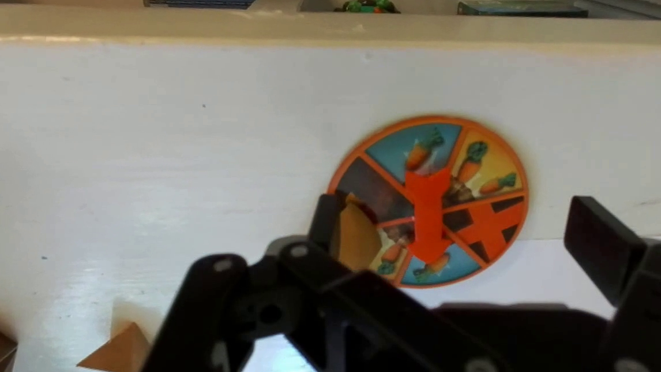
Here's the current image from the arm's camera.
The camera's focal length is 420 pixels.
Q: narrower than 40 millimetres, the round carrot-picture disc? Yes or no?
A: no
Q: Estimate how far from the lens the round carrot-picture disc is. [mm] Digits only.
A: 208
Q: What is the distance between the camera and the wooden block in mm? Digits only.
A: 190
